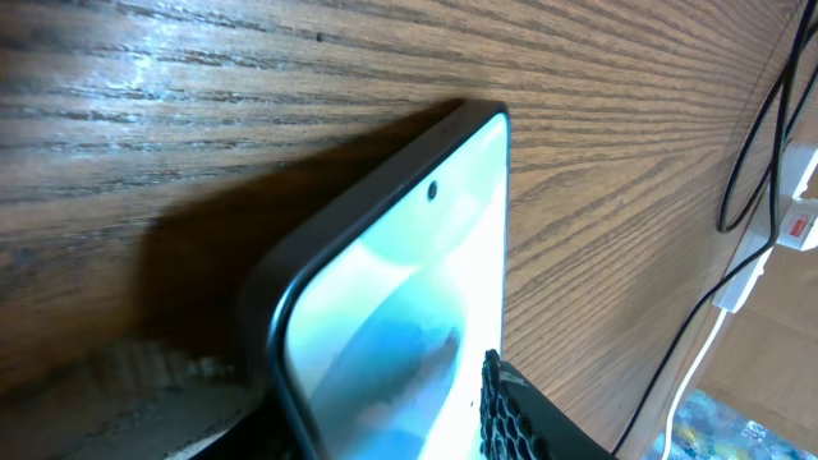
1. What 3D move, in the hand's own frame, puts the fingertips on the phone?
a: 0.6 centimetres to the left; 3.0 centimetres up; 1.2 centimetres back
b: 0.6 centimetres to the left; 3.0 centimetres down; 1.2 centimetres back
a
